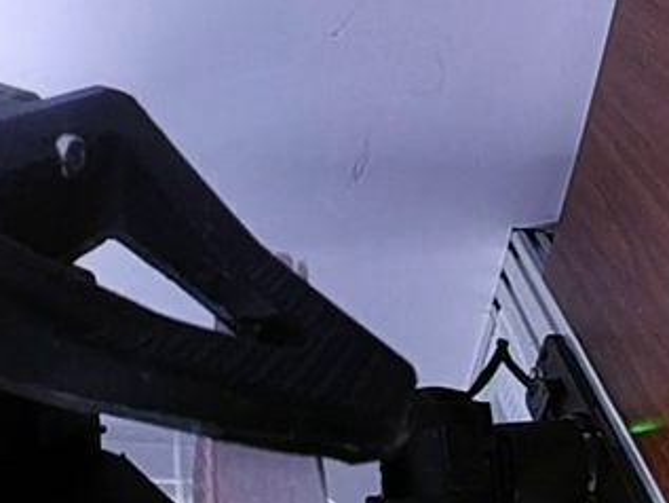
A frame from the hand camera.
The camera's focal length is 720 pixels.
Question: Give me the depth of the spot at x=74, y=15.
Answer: It's about 46.8 centimeters away.

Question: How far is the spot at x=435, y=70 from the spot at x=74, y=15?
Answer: It comes to 26.5 centimeters.

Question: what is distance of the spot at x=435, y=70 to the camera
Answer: That's 50.7 centimeters.

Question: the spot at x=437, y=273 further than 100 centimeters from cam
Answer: No.

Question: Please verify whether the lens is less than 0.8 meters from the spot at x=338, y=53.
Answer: Yes.

